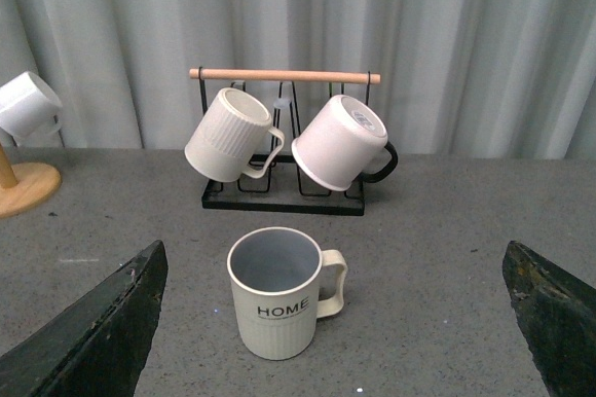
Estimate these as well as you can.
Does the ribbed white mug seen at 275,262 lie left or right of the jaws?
Left, as far as I can tell.
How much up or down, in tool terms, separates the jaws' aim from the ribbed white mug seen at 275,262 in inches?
Offset is 9.1 inches down.
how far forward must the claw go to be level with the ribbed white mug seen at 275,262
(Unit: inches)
Close to 9.1 inches.
